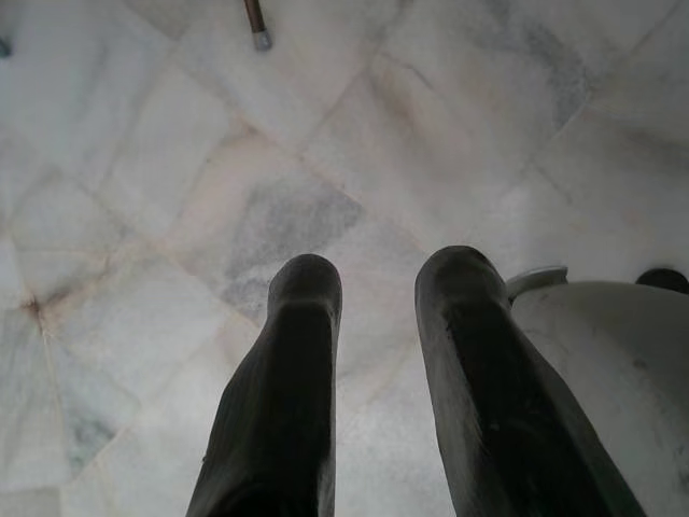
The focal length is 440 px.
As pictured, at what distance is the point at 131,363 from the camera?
0.668 m

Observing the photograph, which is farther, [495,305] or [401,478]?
[401,478]

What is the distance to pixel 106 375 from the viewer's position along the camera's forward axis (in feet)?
2.218

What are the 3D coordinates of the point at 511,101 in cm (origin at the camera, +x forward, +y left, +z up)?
(57.4, -21.5, 20.4)

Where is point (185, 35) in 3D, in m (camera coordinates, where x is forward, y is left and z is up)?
(0.634, 0.235, 0.322)

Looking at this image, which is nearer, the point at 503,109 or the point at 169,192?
the point at 503,109

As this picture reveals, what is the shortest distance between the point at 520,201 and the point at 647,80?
21.5 cm

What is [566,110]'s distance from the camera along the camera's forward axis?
0.565 meters

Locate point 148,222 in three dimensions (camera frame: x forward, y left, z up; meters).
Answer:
(0.656, 0.299, 0.052)

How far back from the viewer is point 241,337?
637 millimetres

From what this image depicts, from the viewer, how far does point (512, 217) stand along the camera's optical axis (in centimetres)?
57.6

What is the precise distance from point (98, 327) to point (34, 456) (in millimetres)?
238

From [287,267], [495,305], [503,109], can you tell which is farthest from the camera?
[503,109]

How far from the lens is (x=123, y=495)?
0.677m

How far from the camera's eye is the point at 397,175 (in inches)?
23.49

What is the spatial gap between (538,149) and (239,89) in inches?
16.45

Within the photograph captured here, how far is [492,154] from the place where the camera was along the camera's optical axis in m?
0.579

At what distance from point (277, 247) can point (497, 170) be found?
1.041 feet

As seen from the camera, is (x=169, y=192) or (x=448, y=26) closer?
(x=448, y=26)

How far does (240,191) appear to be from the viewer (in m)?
0.630

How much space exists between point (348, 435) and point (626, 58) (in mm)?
618

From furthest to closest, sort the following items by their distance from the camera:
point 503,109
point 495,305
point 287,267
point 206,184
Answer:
point 206,184, point 503,109, point 287,267, point 495,305

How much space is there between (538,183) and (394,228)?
196 mm
